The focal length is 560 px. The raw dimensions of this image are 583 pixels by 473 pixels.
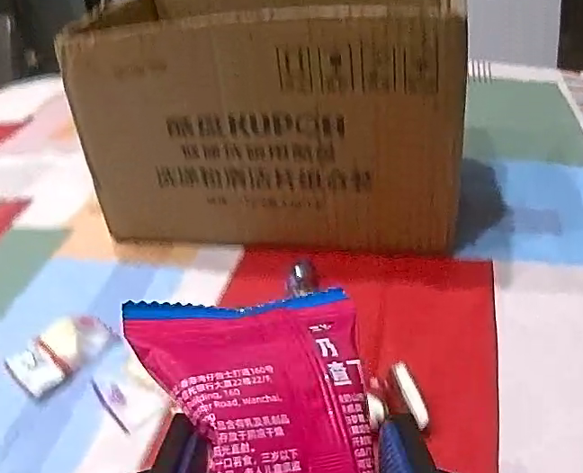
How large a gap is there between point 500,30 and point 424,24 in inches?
48.69

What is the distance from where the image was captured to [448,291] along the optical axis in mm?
309

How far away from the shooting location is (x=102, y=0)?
63.05 inches

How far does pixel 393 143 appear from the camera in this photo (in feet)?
0.960

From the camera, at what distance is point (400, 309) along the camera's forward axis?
0.986 feet

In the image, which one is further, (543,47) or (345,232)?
(543,47)

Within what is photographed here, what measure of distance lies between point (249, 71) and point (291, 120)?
35 millimetres

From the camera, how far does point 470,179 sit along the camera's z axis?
0.411 meters

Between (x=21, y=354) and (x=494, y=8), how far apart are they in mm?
1362

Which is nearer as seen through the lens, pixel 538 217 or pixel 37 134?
pixel 538 217

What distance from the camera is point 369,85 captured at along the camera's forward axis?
276 millimetres

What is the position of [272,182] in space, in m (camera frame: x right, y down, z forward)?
(-0.011, -0.032, 0.325)

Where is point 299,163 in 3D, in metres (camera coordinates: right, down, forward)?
(0.004, -0.042, 0.313)

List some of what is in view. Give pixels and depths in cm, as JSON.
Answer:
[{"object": "pink snack packet", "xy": [274, 459], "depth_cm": 10.1}]

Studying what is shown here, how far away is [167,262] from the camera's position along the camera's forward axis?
1.180 feet

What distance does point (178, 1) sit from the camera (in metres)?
0.410

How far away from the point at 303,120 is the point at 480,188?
6.73 inches

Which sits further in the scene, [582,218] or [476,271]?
[582,218]
